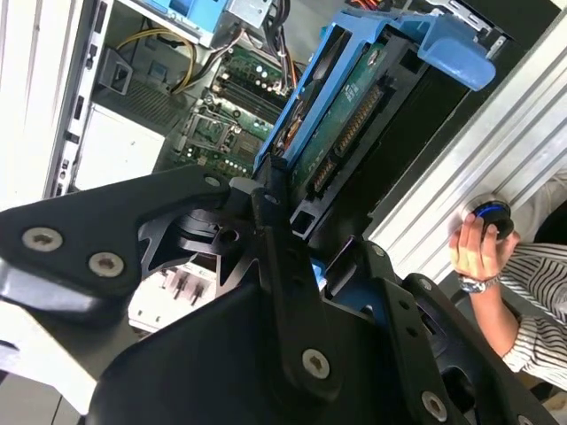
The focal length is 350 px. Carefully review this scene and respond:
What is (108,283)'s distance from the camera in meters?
0.064

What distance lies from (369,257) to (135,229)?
0.074m

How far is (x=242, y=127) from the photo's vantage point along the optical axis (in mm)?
512

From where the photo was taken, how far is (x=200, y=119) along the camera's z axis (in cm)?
50.7

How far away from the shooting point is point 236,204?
0.377 ft

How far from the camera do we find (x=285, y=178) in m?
0.150

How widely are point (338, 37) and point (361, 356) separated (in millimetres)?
151

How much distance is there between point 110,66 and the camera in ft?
1.115

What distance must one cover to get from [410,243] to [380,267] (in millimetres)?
566

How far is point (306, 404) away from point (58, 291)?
0.154ft

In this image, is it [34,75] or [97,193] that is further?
[34,75]

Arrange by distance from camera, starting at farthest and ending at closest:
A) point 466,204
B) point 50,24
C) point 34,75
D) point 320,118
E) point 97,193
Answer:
point 466,204 > point 34,75 > point 50,24 > point 320,118 > point 97,193

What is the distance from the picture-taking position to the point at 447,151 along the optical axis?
545 millimetres

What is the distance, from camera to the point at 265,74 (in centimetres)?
46.5

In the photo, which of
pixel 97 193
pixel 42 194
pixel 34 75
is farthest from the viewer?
pixel 34 75

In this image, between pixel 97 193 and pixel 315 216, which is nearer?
pixel 97 193

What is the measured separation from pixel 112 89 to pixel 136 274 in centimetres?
38.8

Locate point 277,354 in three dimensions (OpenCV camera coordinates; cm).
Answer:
(-0.1, 2.6, 6.3)

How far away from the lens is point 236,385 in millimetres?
61

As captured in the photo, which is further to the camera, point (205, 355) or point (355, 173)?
point (355, 173)

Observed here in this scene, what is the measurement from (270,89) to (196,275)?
390mm

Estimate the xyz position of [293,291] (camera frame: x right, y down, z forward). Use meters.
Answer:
(0.003, 0.018, 0.078)

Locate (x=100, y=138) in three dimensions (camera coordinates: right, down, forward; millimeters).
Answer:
(-196, -78, 378)
